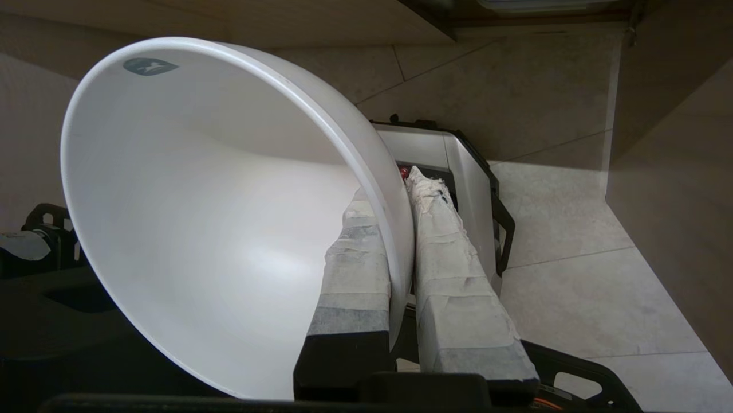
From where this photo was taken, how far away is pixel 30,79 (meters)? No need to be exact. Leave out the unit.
0.87

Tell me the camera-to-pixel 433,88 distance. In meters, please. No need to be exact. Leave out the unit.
1.15

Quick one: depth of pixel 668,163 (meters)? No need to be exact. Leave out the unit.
0.56

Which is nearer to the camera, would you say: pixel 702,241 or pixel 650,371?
pixel 702,241

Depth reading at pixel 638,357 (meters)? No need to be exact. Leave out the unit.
1.12

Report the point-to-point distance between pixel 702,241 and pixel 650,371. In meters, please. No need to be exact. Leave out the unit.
0.95

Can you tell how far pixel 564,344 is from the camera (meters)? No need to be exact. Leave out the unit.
1.19

